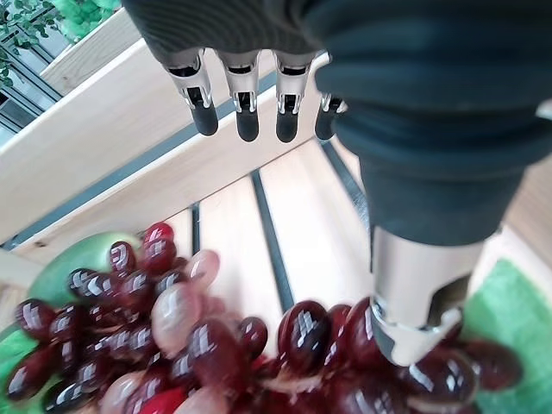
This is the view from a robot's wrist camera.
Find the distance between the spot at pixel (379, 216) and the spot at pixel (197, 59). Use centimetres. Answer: 9.7 centimetres
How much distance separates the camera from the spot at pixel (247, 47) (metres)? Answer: 0.077 metres
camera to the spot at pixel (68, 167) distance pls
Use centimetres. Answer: 23.2 centimetres
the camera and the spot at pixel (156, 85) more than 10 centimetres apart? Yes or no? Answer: yes
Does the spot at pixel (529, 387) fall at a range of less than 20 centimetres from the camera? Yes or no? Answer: yes
